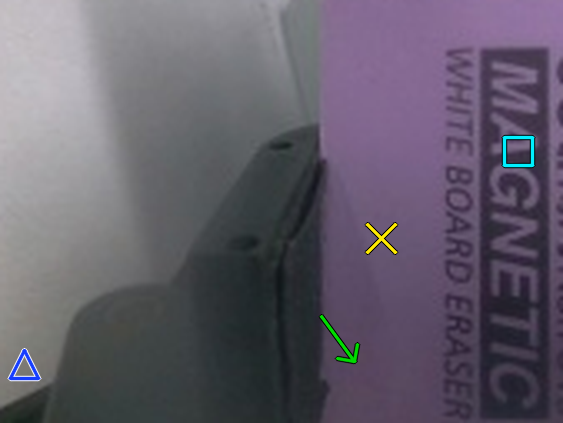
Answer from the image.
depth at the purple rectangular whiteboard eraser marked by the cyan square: 7.5 centimetres
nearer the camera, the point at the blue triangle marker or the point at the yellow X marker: The point at the yellow X marker
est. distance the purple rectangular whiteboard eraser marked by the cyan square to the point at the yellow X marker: 1.8 centimetres
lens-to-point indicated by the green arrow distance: 8.1 centimetres
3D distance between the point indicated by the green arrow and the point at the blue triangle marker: 5.1 centimetres
